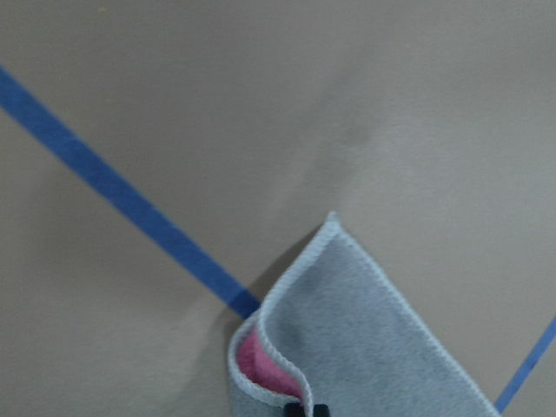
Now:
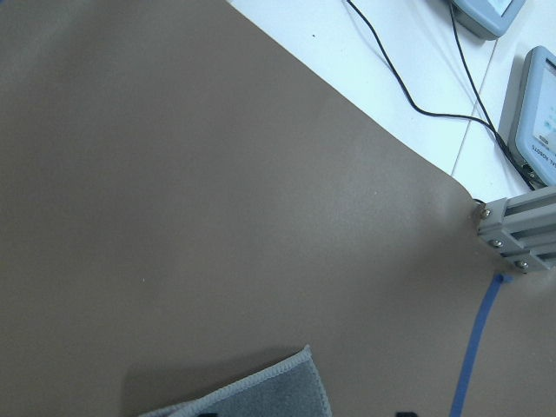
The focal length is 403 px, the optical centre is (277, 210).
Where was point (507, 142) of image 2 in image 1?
out of view
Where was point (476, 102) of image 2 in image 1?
out of view
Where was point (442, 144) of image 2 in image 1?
out of view
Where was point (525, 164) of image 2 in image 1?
out of view
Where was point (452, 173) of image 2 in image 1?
out of view
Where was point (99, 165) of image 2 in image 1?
out of view
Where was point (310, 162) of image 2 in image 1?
out of view
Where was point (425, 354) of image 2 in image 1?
out of view
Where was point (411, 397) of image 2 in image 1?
out of view
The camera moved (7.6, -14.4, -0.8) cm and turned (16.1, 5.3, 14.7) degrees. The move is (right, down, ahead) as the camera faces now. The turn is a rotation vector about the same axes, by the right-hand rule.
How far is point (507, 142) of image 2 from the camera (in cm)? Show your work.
Same point in image 1: out of view, so can't triangulate
Estimated depth ≈ 56.0 cm
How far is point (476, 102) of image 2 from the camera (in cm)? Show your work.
Same point in image 1: out of view, so can't triangulate
Estimated depth ≈ 55.9 cm
